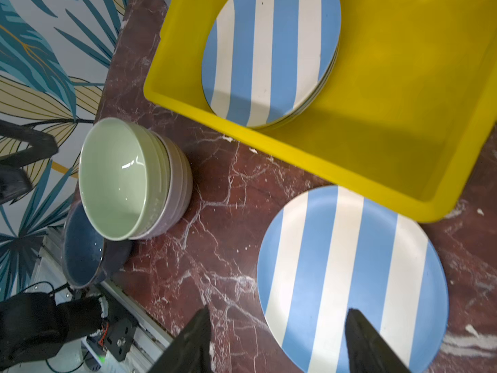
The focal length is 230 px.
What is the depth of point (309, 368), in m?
0.259
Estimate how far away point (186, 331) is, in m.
0.079
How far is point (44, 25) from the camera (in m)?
0.497
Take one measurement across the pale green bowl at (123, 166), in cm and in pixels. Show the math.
Physical size ≈ 14.8 cm
Opposite edges: (119, 240), (128, 122)
Size in the image = √((128 - 119)² + (240 - 122)²) = 118 px
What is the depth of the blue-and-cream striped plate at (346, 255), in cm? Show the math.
Physical size ≈ 20.2 cm
Opposite edges: (262, 308), (440, 264)
Size in the image = √((440 - 262)² + (308 - 264)²) = 183 px
Distance = focal length · physical size / size in the image = 230 · 20.2 / 183 = 25.4 cm
